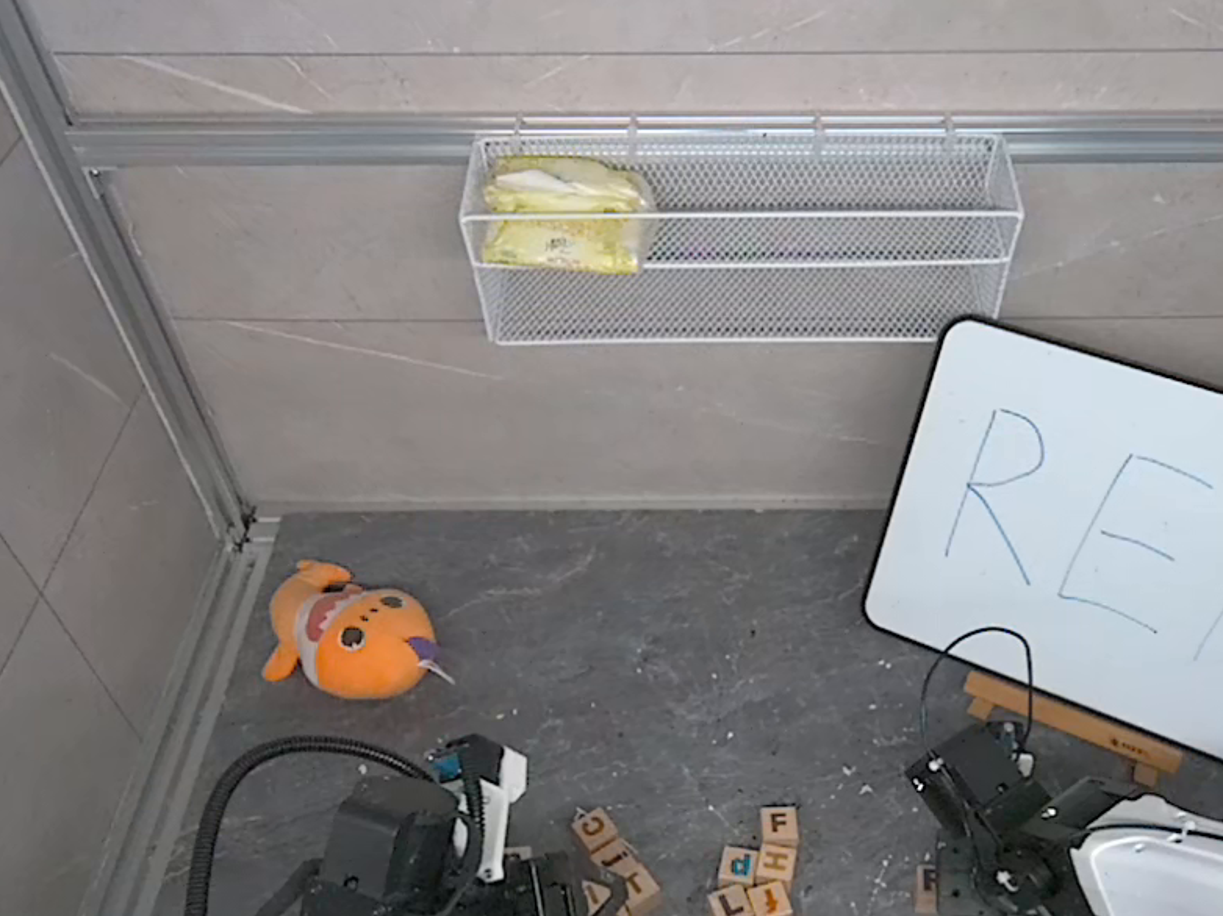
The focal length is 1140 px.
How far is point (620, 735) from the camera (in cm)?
105.0
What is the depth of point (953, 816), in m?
0.761
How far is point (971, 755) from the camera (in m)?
0.749
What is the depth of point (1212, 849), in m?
0.586
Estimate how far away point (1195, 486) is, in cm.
91.1
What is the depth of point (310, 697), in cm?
107.3
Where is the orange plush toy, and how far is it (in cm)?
(355, 640), 101.1 cm
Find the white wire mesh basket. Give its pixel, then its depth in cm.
(560, 261), 88.2 cm
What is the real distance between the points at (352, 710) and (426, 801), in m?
0.517
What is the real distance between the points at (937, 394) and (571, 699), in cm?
43.7
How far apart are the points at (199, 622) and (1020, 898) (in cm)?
91.4
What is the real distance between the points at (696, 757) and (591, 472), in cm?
37.2
